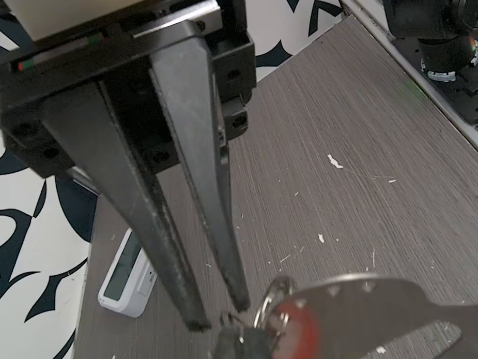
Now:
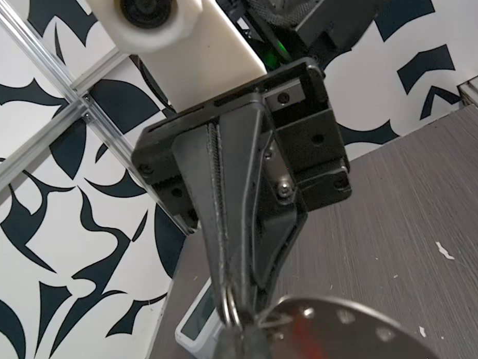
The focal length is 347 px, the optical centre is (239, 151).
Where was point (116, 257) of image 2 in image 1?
[18, 239]
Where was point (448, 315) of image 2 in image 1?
[340, 218]
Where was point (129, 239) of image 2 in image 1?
[29, 216]
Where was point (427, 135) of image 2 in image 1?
[315, 51]
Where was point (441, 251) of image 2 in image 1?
[332, 162]
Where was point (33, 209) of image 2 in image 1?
out of view
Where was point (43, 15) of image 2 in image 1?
out of view
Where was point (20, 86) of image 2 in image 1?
out of view
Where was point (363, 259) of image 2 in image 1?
[267, 184]
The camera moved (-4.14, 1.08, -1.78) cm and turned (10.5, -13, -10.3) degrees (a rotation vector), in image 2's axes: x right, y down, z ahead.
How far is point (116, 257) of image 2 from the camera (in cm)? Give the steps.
In image 1: (18, 239)
Lens distortion: small, but non-square pixels can throw off triangulation
Estimated depth ~ 75.2 cm
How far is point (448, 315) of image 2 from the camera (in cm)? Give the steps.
In image 1: (340, 218)
Lens distortion: small, but non-square pixels can throw off triangulation
Estimated depth ~ 41.4 cm
